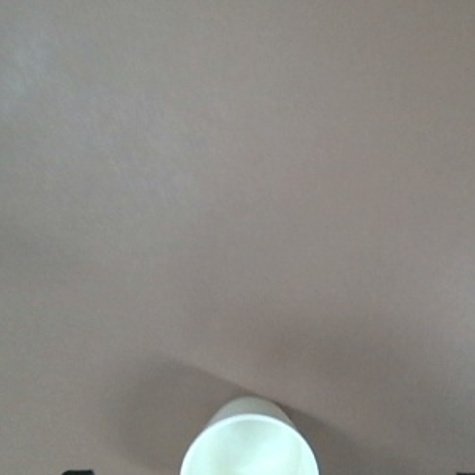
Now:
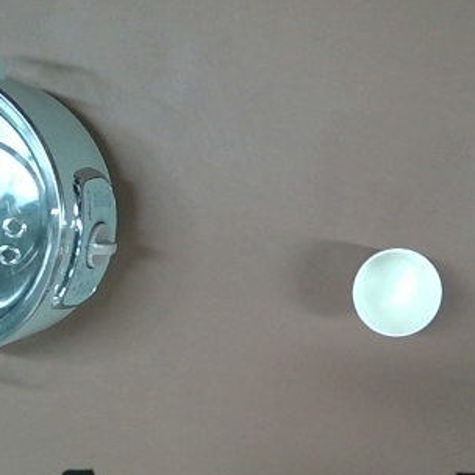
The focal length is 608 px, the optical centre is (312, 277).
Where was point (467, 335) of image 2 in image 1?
out of view
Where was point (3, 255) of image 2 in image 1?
out of view
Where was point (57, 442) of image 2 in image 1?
out of view
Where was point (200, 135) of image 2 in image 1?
[28, 166]
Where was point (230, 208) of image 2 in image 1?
[47, 283]
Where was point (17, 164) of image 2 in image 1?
out of view
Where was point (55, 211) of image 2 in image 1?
out of view
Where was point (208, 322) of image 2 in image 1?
out of view
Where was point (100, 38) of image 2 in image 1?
out of view
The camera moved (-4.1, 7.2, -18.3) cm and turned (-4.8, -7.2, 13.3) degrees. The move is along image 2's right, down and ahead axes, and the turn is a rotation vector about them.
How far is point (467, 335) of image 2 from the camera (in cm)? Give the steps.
Same point in image 1: out of view, so can't triangulate
Estimated depth ~ 61.6 cm
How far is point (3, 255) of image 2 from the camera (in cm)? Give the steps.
Same point in image 1: out of view, so can't triangulate
Estimated depth ~ 53.2 cm
